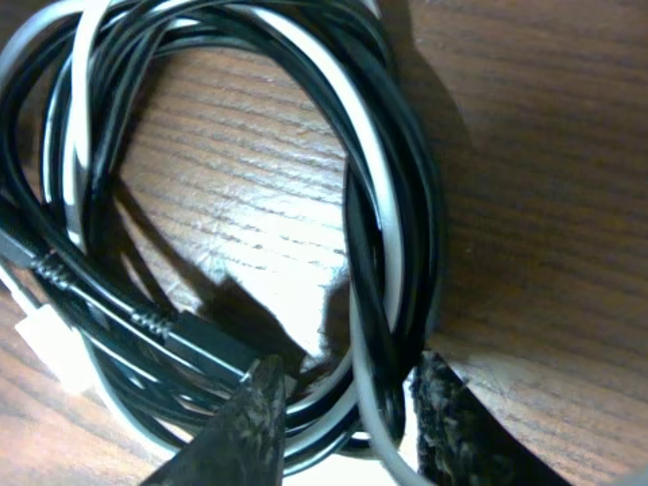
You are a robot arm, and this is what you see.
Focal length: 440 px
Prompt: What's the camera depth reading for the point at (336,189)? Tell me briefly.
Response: Maybe 0.099 m.

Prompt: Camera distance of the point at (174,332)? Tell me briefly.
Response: Around 0.104 m.

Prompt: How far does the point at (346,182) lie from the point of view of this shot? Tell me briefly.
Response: That's 0.094 m.

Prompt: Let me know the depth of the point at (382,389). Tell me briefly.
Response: 0.091 m.

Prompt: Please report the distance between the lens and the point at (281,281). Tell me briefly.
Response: Close to 0.109 m.

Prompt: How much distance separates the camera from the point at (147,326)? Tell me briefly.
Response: It's about 0.106 m away.

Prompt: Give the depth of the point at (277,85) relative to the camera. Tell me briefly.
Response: The point at (277,85) sits about 0.097 m away.

